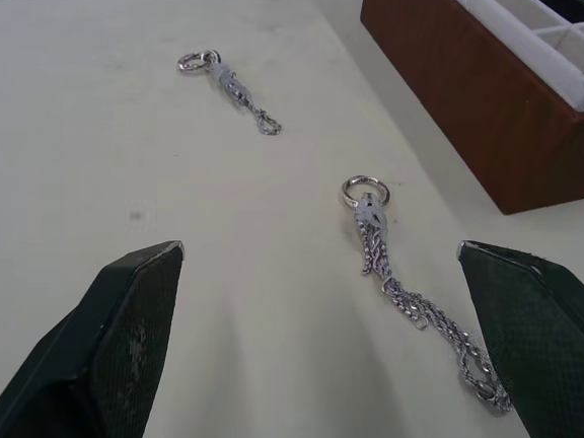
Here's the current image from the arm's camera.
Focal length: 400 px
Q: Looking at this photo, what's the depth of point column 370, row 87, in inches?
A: 8.5 in
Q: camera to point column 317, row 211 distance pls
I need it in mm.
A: 162 mm
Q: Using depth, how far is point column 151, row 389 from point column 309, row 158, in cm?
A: 12.5 cm
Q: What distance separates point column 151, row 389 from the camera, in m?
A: 0.077 m
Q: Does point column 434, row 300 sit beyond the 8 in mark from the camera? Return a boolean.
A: false
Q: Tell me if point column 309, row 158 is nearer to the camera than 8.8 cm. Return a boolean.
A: false
